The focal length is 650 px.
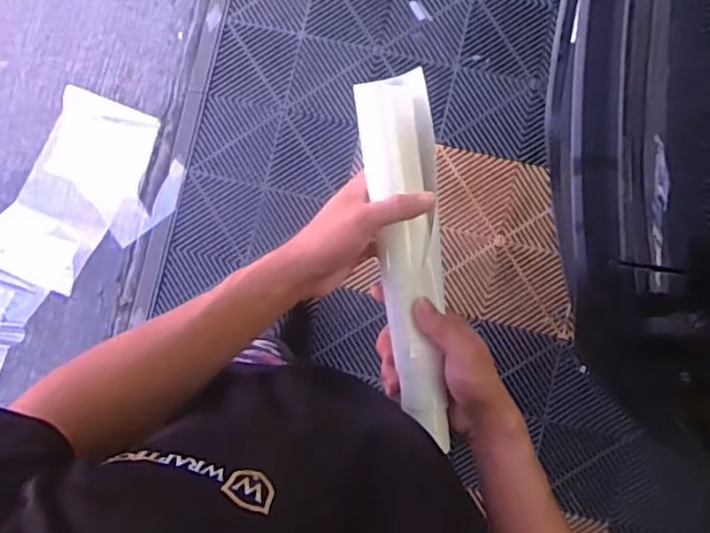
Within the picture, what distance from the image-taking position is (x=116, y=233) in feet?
5.208

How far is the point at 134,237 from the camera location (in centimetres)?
158.5

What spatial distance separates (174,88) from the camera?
1607 millimetres

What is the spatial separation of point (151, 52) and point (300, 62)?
37.5 centimetres

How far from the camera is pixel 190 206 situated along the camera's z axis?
1.588 meters

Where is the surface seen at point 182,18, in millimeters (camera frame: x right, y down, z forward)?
(-427, -616, 1622)

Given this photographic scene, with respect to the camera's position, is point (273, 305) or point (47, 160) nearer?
point (273, 305)

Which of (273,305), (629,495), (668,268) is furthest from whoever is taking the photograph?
(629,495)

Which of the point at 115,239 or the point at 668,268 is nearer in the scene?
the point at 668,268

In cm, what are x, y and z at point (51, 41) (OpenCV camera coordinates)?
(-77.1, -57.3, 166.2)

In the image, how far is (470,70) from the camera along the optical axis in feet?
5.214

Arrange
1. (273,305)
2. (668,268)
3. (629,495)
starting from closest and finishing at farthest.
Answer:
(273,305) < (668,268) < (629,495)

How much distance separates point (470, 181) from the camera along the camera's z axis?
155.2 centimetres

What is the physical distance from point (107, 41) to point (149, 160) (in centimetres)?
32.6

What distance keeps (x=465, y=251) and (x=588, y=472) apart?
23.43 inches

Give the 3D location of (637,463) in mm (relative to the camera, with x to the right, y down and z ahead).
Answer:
(657, 458, 1519)

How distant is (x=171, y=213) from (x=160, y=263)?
4.87 inches

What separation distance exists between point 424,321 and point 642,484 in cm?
122.3

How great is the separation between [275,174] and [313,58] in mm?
300

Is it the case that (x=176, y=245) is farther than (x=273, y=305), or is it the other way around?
(x=176, y=245)

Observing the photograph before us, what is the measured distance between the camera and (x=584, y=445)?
154.2 centimetres

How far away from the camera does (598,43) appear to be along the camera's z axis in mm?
1014

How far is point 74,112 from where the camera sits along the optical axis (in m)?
1.625
